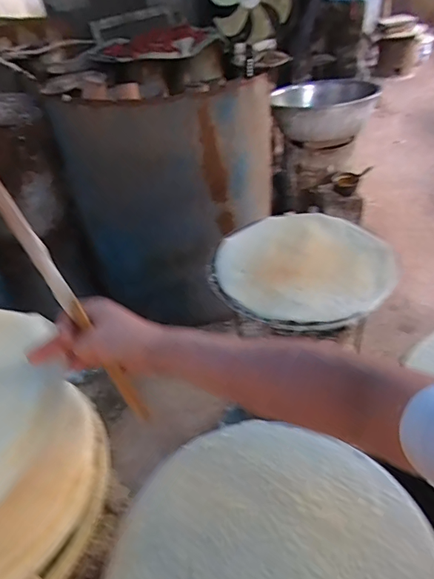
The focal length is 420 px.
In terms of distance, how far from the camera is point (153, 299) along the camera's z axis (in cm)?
191.4

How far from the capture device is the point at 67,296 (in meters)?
0.42

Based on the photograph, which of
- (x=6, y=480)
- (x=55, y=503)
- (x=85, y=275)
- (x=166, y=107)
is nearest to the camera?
(x=6, y=480)

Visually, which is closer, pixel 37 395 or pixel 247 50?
pixel 37 395

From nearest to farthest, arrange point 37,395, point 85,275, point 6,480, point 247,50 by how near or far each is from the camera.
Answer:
point 6,480 < point 37,395 < point 85,275 < point 247,50

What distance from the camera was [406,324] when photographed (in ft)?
6.00

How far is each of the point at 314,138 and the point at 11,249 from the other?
1.42m

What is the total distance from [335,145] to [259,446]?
172.5 cm

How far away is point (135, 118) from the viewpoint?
1392 mm

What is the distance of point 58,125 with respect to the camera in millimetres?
1594

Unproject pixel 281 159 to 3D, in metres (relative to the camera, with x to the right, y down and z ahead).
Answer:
(0.401, -0.805, 2.601)

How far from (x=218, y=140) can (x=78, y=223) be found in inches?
28.67

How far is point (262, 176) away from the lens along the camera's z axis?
5.825 ft

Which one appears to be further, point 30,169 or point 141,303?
point 141,303

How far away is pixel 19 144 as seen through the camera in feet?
4.98

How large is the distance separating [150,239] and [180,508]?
128.6 centimetres

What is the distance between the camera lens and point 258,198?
1.76m

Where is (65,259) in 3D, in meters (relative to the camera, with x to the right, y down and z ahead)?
(-0.650, -0.129, 1.804)

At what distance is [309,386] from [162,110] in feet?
4.03

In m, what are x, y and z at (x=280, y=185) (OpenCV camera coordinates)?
(0.407, -0.669, 2.703)

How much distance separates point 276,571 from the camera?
458 millimetres

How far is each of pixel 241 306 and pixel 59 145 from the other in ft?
4.00

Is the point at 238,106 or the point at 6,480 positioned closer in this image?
the point at 6,480
